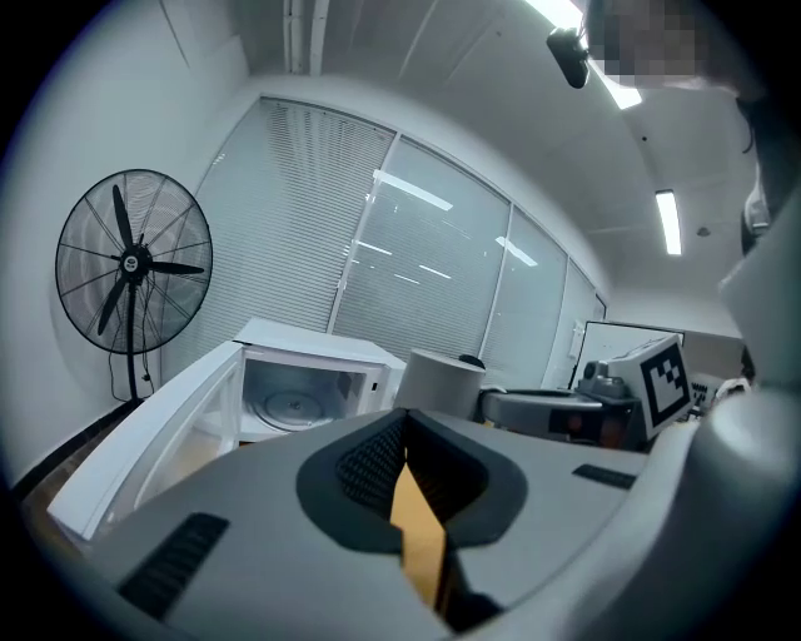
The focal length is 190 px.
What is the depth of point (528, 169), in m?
1.476
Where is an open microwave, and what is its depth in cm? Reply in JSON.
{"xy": [307, 389], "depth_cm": 58.3}
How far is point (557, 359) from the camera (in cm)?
183.5
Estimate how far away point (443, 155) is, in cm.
112.5
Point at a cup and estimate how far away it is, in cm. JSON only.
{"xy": [441, 382], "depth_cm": 15.4}
